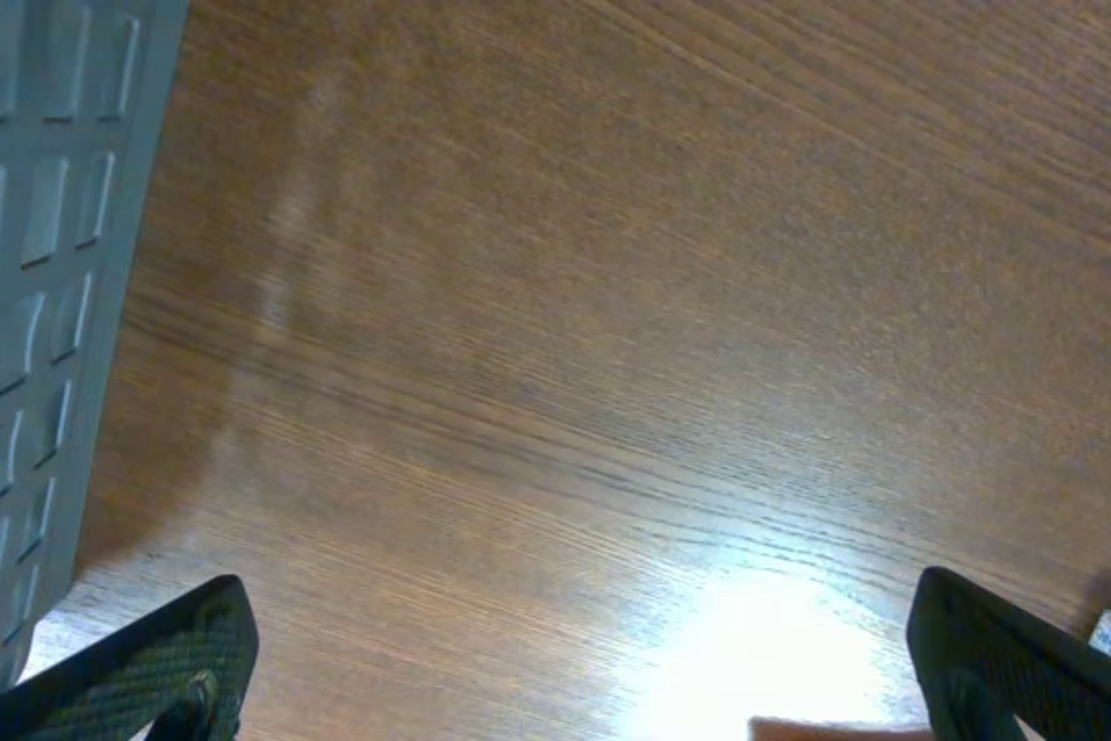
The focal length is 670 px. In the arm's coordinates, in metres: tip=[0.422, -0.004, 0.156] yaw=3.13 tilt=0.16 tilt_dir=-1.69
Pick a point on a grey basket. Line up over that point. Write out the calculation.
Grey basket: pixel (46, 71)
Where the gripper would land: (577, 333)
Error right in the image ≈ -0.118 m
Error up in the image ≈ 0.080 m
Image right, in the arm's axes = (cos(yaw), sin(yaw)) = (cos(3.13), sin(3.13)) = (-1.000, 0.012)
Image up, in the arm's axes = (-sin(yaw), cos(yaw)) = (-0.012, -1.000)
Move = error right × image right + error up × image up = -0.118 × (-1.000, 0.012) + 0.080 × (-0.012, -1.000) = (0.117, -0.081) m
New position = tip + move = (0.422, -0.004) + (0.117, -0.081) = (0.539, -0.085) m
Distance to move = √(0.117² + (-0.081)²) = 0.142 m
Already lined up (within 0.02 m)? 0.142 ≥ 0.02, so no
